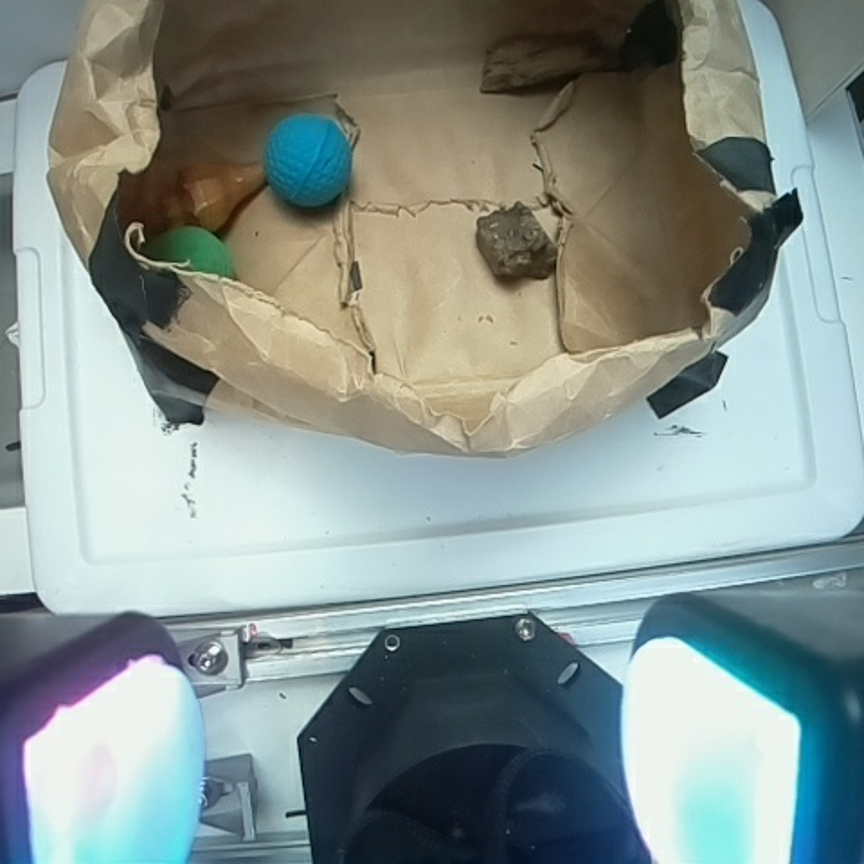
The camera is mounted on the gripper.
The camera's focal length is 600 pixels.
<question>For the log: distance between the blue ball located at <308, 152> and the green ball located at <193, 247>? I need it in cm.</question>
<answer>6.6</answer>
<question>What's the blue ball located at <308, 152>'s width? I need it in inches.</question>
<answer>1.5</answer>
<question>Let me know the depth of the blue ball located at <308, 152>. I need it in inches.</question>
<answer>10.1</answer>
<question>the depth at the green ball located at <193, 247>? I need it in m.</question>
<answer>0.259</answer>
